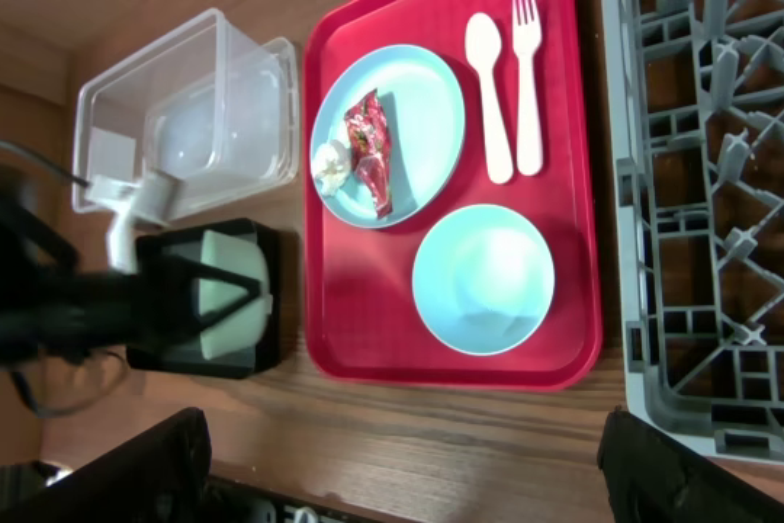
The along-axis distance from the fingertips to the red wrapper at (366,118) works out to 43.3 cm.
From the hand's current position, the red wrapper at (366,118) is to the left.
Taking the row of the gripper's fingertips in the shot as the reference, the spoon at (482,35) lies above it.
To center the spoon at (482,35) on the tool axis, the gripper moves 6.8 cm to the right and 8.0 cm up.
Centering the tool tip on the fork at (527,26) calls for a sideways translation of 10.4 cm to the right.
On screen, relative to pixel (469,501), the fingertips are higher.
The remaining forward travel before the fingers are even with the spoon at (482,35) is 40.3 cm.
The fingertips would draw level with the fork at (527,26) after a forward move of 38.5 cm.
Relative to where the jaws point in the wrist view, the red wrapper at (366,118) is 0.3 cm up.
